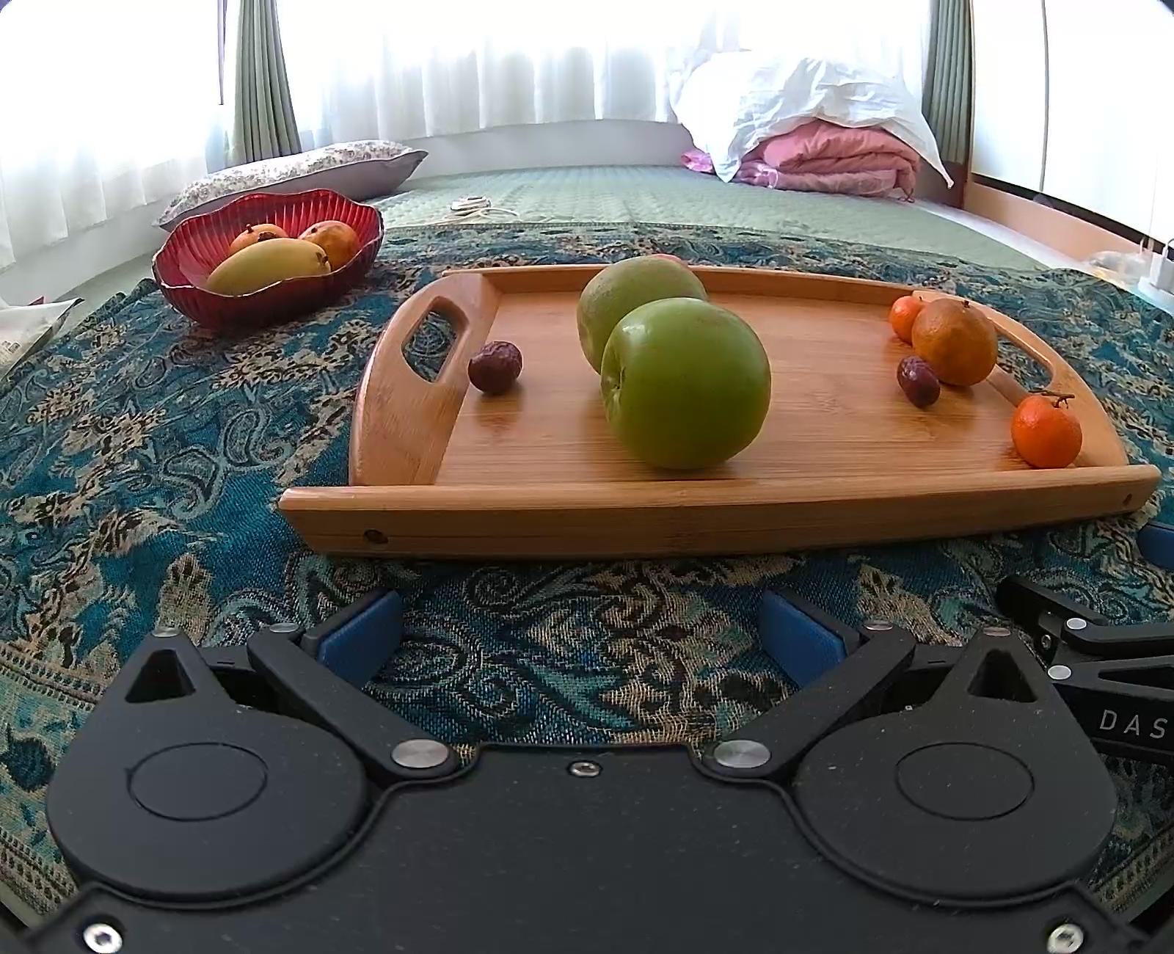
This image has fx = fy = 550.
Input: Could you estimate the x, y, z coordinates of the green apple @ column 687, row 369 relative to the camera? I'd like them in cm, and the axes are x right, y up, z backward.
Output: [3.1, 2.8, -16.2]
